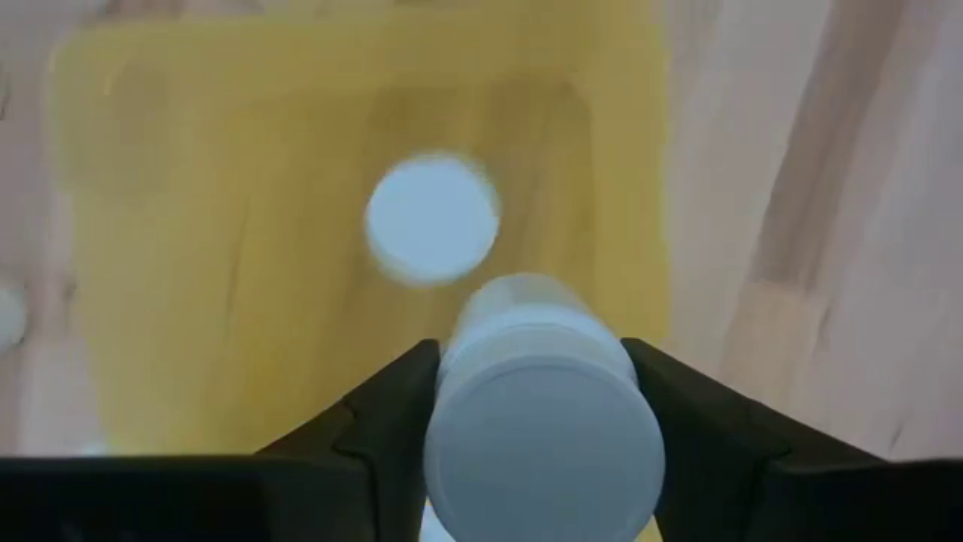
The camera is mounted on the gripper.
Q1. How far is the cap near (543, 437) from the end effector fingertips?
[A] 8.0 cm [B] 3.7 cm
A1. [B]

